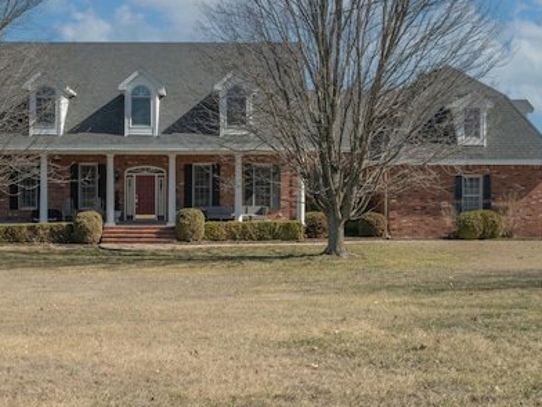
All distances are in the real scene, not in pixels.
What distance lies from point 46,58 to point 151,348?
1508 cm

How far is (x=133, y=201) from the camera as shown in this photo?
91.7ft

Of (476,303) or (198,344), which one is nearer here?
(198,344)

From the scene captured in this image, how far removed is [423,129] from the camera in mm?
21952

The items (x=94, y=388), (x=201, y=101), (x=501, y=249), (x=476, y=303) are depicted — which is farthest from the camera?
(x=201, y=101)

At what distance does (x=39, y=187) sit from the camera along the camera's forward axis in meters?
27.1

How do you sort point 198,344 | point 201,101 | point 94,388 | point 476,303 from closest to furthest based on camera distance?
point 94,388 < point 198,344 < point 476,303 < point 201,101

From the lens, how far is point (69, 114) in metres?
27.1

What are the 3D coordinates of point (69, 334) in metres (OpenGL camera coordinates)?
(-2.39, -1.56, -8.67)

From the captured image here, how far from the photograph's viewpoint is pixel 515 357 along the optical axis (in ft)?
24.0

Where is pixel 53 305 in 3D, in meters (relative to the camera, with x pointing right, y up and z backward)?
(-3.38, -1.58, -11.29)

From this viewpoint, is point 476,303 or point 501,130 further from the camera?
point 501,130

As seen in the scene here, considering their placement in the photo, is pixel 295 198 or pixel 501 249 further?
pixel 295 198

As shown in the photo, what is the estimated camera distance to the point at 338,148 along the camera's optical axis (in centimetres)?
1938

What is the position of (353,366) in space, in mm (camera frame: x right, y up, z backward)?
(775, -1536, -7042)

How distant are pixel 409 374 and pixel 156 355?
253cm

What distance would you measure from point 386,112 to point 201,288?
731cm

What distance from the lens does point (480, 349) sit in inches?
303

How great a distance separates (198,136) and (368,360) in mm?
19431

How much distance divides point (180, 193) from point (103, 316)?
1767 cm

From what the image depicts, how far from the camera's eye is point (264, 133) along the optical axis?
785 inches

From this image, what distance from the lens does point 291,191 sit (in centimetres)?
2724

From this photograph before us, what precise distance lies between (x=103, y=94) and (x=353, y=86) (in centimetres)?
1257
